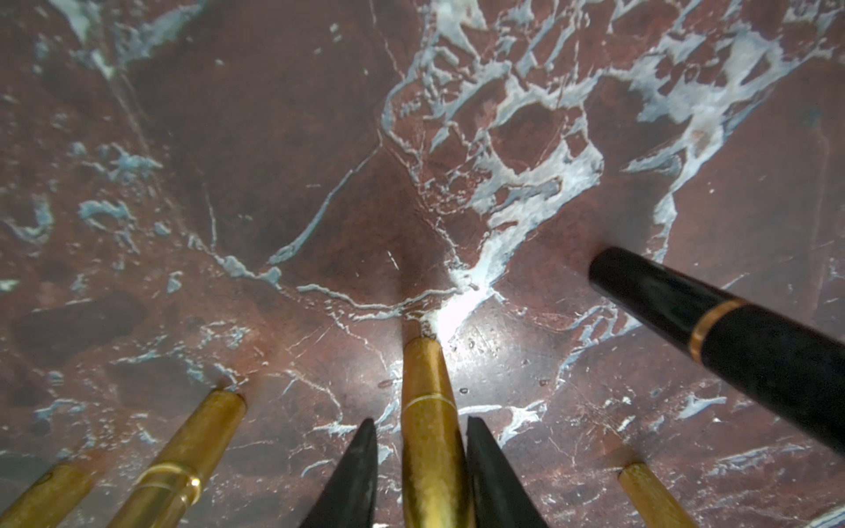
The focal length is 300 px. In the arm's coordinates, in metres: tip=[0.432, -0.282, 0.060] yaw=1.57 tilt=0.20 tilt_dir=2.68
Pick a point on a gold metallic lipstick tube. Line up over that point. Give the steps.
Gold metallic lipstick tube: at (430, 457)
Going straight down, the gripper lands at: (422, 430)
Offset right in the picture: about 0.000 m
Offset up in the picture: about 0.006 m (measured parallel to the ground, though from here the point appears below the landing spot)
Picture right, in the arm's axes = (cos(yaw), sin(yaw)) = (cos(1.57), sin(1.57)) = (0.001, 1.000)
Picture up, in the arm's axes = (-sin(yaw), cos(yaw)) = (-1.000, 0.001)
Move = offset right * picture right + offset up * picture up = 0.000 * (0.001, 1.000) + 0.006 * (-1.000, 0.001) = (-0.006, 0.000) m
Target = tip + move = (0.432, -0.282) + (-0.006, 0.000) = (0.426, -0.282) m
Distance to move = sqrt((-0.006)^2 + 0.000^2) = 0.006 m
Lined up before moving (within 0.02 m)? 0.006 < 0.02, so yes
